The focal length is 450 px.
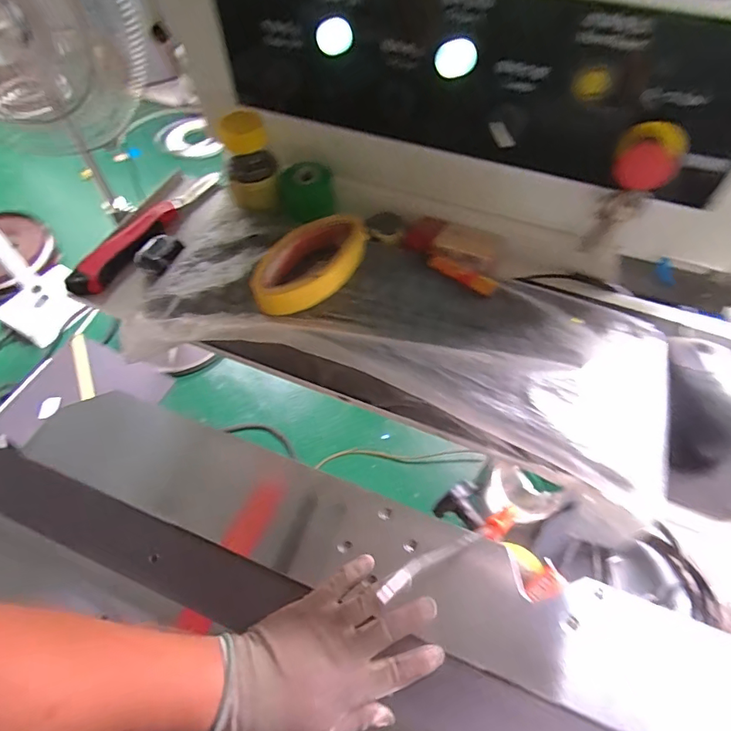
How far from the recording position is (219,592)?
1.440ft

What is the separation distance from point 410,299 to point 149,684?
36.6cm

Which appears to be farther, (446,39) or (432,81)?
(432,81)

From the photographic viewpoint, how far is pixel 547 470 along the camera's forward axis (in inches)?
13.62

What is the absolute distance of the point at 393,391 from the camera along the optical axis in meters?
0.369

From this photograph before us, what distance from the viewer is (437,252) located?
0.444 metres

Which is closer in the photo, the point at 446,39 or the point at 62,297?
the point at 446,39

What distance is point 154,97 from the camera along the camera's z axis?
2187 mm

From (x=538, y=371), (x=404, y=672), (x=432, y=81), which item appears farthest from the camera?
(x=432, y=81)

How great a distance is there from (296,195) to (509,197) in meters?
0.221

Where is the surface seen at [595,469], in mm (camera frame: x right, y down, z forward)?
(163, 73, 320)

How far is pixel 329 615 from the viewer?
400 millimetres

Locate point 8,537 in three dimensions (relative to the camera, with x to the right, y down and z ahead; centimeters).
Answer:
(-35.9, 17.3, 45.6)

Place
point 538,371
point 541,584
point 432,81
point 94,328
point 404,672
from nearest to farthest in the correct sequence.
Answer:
point 538,371, point 404,672, point 432,81, point 541,584, point 94,328

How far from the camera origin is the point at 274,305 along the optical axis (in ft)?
1.308

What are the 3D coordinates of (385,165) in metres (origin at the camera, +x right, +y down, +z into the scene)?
(0.021, -0.211, 0.479)

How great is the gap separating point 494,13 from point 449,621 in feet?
1.772

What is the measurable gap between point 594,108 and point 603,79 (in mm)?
173

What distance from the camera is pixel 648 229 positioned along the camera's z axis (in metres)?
0.423

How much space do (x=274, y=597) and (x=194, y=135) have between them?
7.221 feet

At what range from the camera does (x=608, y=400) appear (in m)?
0.346

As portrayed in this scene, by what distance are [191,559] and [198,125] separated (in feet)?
7.164
